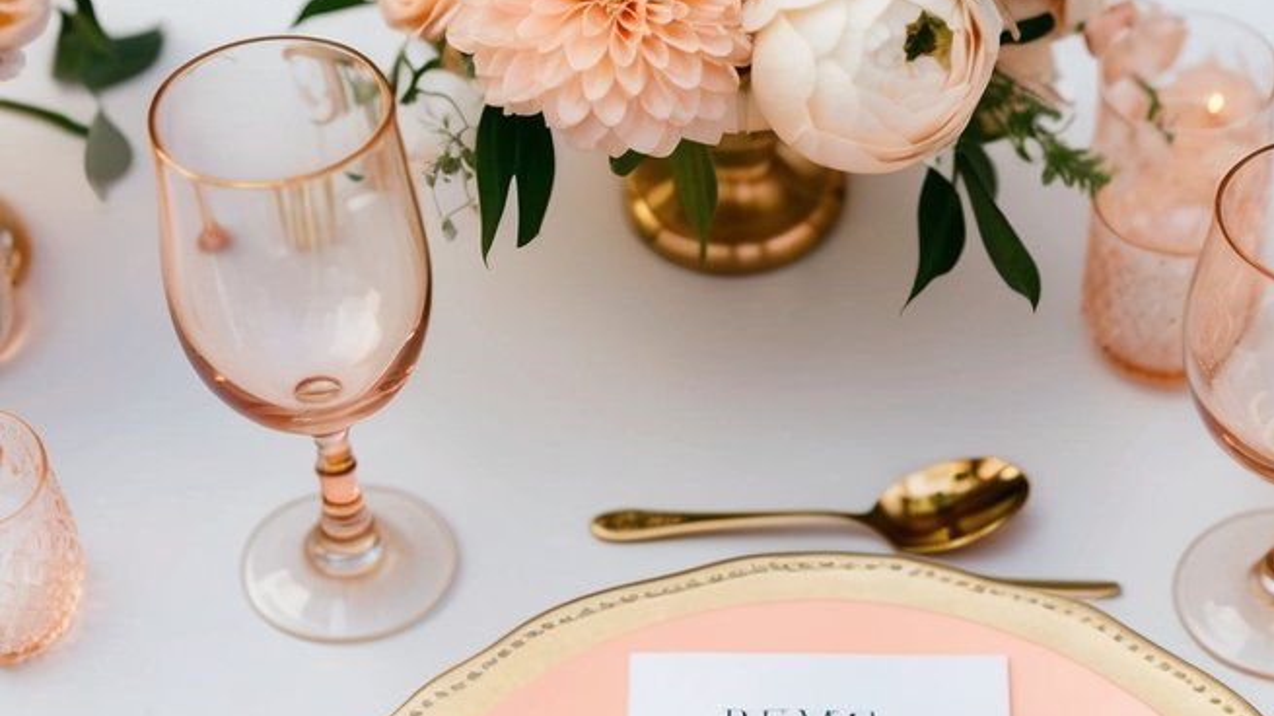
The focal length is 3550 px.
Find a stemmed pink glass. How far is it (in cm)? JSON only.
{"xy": [306, 308], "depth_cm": 113.1}
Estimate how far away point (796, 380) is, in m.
1.256
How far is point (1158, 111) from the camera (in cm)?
123.7
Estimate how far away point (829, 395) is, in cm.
124.9
